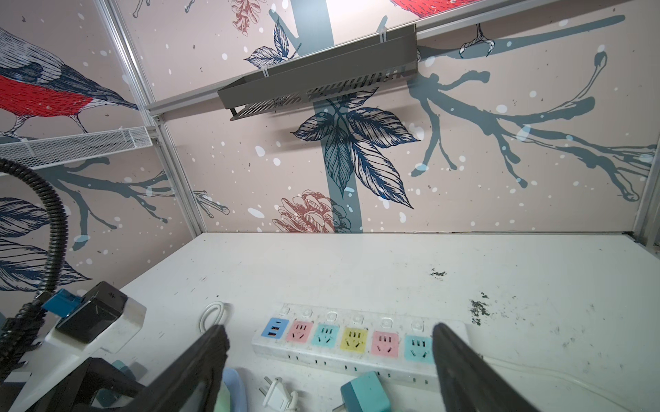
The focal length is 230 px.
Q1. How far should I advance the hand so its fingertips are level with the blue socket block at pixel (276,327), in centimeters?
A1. 18.2 centimeters

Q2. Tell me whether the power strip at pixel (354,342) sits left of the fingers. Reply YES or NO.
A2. NO

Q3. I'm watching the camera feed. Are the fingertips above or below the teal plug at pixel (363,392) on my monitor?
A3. Above

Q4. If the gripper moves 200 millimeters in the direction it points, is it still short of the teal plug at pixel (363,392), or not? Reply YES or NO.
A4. NO

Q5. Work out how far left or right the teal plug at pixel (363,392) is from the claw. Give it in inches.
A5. 1.6 inches right

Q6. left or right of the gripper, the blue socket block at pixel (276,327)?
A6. Left

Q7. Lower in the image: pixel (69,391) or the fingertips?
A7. Pixel (69,391)

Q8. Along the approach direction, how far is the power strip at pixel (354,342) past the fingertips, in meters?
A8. 0.139 meters

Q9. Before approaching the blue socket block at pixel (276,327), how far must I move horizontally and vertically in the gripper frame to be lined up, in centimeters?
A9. 8.0 centimeters left; 24.1 centimeters down

